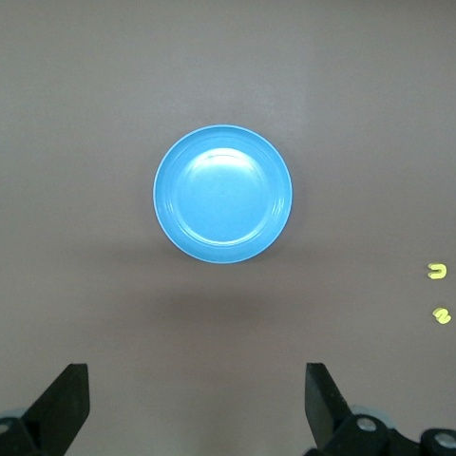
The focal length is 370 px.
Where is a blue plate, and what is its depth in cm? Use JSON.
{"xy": [223, 187], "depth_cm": 53.6}
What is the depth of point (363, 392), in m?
0.596
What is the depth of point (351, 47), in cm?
51.0
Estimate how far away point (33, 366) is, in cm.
58.7
